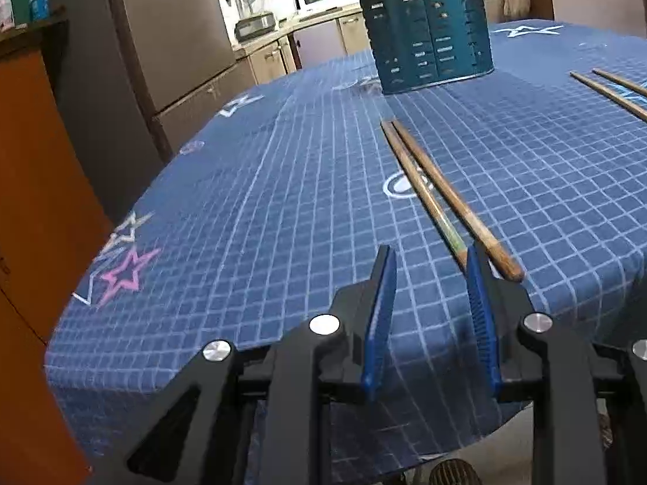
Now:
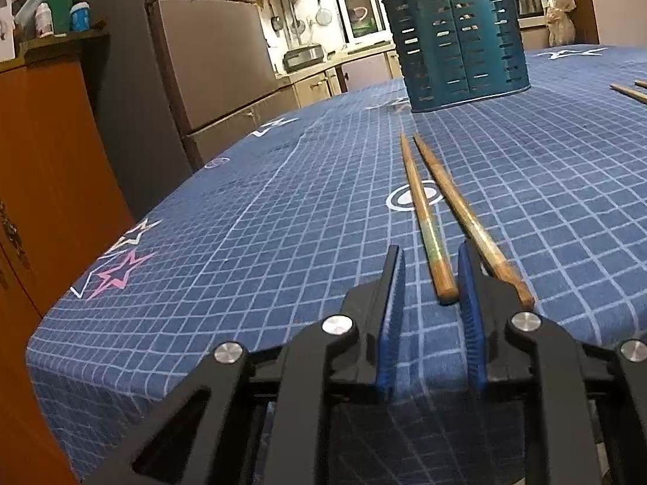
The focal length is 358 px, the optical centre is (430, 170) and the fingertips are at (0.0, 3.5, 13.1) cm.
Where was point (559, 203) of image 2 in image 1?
[534, 191]
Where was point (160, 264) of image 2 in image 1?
[170, 261]
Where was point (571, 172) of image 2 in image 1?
[541, 163]
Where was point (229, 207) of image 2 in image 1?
[226, 197]
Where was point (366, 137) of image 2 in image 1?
[344, 120]
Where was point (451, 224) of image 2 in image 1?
[447, 212]
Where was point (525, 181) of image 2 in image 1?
[503, 169]
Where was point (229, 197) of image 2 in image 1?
[220, 186]
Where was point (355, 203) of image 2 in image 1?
[354, 191]
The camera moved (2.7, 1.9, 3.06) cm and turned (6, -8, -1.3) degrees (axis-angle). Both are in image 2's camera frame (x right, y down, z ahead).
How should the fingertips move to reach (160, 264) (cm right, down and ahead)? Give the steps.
In image 1: (170, 261)
Lens distortion: too large to triangulate
Depth ≈ 19.2 cm
Right of the camera ≈ -19.1 cm
Down from the camera ≈ 6.6 cm
Offset = (right, down, depth) − fingertips = (-19.1, 6.6, 19.2) − (0.0, 3.5, 13.1) = (-19.1, 3.1, 6.1) cm
Would the fingertips close on that exact spot? no
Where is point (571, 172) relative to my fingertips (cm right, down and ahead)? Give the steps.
In image 1: (541, 163)
Lens distortion: small
Corrected for the turn = (541, 163) rotated by (-6, 8, 1.3) degrees = (599, 205)
Parallax in y = 205 − 172 = 33 px
Pixels from centre = 205 − 170 = 35 px
Depth = (focal length × move down − pixels from centre × move ahead) ÷ parallax = (358 × 1.9 − 35 × 3.06) ÷ 33 = (680.2 − 107.1) ÷ 33 = 573.1 ÷ 33 = 17.4 cm
Right of the camera ≈ 7.2 cm
Down from the camera ≈ 0.1 cm
Offset = (right, down, depth) − fingertips = (7.2, 0.1, 17.4) − (0.0, 3.5, 13.1) = (7.2, -3.4, 4.3) cm
Would the fingertips close on that exact spot? no
